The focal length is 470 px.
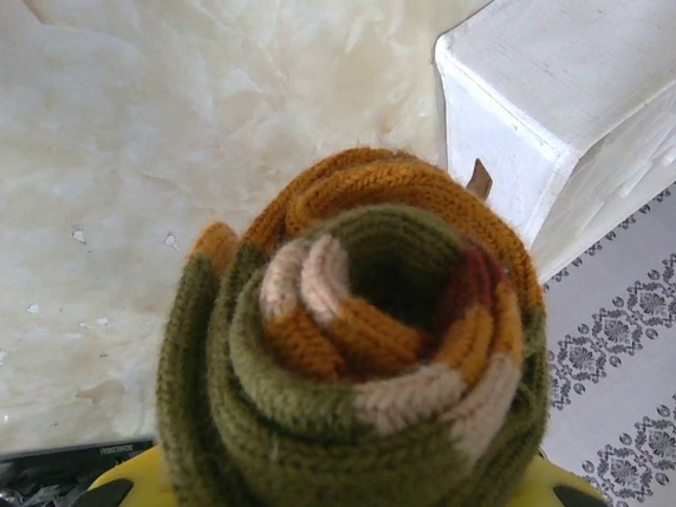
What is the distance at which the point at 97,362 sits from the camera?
0.32 meters

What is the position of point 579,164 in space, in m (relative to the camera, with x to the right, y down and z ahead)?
(0.131, -0.048, 0.252)

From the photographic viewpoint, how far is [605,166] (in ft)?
1.21

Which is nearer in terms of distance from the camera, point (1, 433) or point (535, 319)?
point (535, 319)

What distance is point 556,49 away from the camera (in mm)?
248

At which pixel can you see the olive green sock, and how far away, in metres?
(356, 376), 0.059 metres

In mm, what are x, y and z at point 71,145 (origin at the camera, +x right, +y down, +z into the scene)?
(-108, -44, 187)

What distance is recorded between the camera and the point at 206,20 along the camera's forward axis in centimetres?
18.0

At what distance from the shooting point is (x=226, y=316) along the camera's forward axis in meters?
0.06

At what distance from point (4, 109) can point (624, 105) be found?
0.865 feet

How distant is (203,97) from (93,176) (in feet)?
0.20

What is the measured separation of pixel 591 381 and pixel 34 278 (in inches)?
25.63

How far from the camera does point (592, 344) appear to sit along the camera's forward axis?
2.080ft

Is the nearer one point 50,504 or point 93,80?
point 93,80

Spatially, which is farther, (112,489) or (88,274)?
(88,274)

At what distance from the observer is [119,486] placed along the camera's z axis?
0.204 feet

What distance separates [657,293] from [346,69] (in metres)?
0.60

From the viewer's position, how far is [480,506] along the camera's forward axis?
57 millimetres
